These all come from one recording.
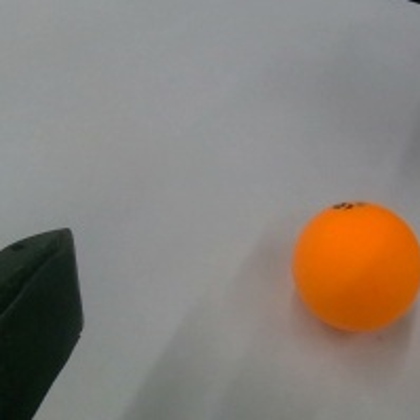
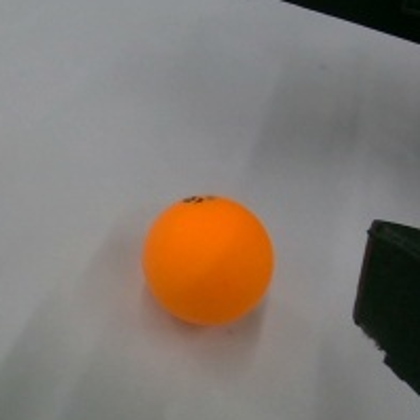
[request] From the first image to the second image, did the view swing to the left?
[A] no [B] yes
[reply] A
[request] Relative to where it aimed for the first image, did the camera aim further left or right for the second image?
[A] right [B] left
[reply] A
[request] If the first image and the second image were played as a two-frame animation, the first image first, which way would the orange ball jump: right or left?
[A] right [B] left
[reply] B
